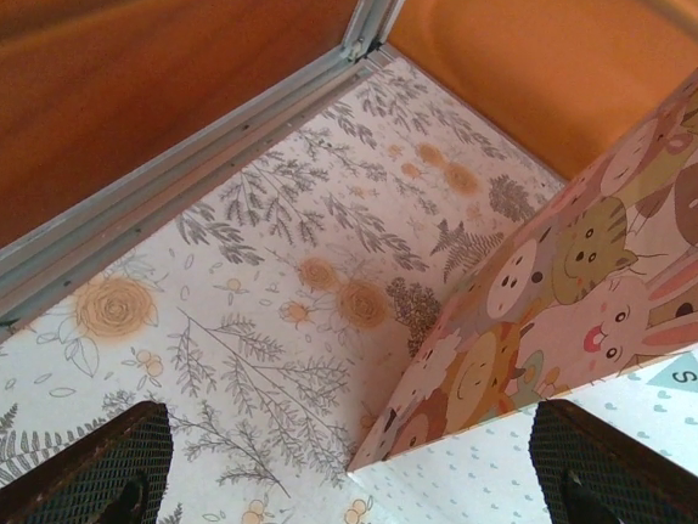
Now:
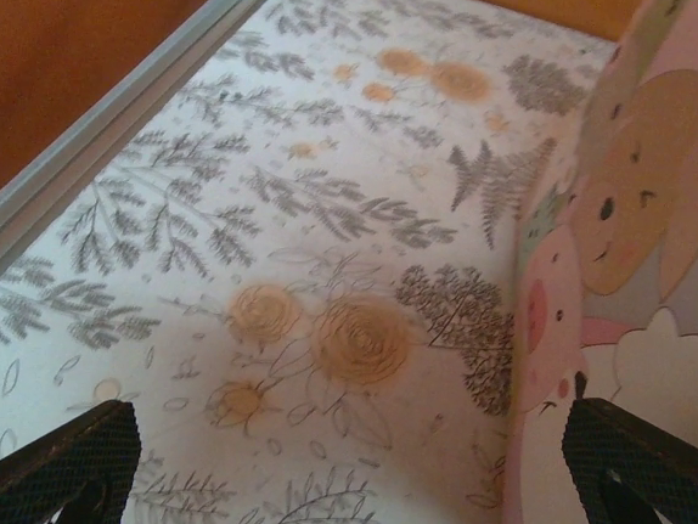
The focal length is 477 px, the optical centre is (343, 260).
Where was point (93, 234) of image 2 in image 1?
[237, 201]
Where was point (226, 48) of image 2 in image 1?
[329, 110]
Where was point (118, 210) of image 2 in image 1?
[252, 192]
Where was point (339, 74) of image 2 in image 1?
[391, 150]
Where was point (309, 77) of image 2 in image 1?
[373, 146]
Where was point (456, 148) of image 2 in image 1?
[444, 220]
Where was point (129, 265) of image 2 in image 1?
[253, 225]
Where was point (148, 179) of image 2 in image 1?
[270, 180]
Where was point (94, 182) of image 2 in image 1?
[241, 171]
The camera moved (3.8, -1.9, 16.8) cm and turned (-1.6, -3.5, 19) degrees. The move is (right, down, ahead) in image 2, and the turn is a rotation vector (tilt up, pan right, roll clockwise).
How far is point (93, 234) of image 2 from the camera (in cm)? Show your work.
Same point in image 1: (237, 201)
Lens distortion: small
Corrected for the turn = (237, 201) rotated by (1.6, 3.5, -19) degrees = (251, 221)
Disparity in x = 251 - 93 = 158 px
Pixels from centre = 251 - 343 = -92 px
Depth = (focal length · move right - pixels from centre · move ahead) / disparity = (477 · 3.8 - (-92) · 16.8) / 158 = (1812.6 - (-1545.6)) / 158 = 3358.2 / 158 = 21.3 cm
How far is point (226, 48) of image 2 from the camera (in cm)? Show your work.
Same point in image 1: (329, 110)
Lens distortion: small
Corrected for the turn = (329, 110) rotated by (1.6, 3.5, -19) degrees = (307, 104)
Disparity in x = 307 - 226 = 81 px
Pixels from centre = 307 - 343 = -36 px
Depth = (focal length · move right - pixels from centre · move ahead) / disparity = (477 · 3.8 - (-36) · 16.8) / 81 = (1812.6 - (-604.8)) / 81 = 2417.4 / 81 = 29.8 cm
